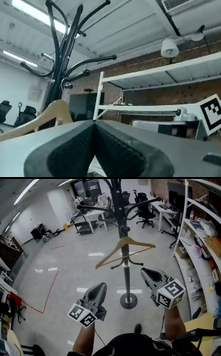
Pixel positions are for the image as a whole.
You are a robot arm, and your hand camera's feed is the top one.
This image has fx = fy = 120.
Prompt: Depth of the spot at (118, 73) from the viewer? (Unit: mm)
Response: Close to 2676 mm.

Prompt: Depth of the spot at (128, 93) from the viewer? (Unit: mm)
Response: Close to 2327 mm.

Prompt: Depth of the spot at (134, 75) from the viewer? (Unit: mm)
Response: Close to 1599 mm.

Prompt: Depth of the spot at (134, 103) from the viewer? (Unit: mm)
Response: Close to 2195 mm.

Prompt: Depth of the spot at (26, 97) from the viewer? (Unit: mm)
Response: Close to 4766 mm.

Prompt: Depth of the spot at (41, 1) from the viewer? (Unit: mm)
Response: Close to 1537 mm.

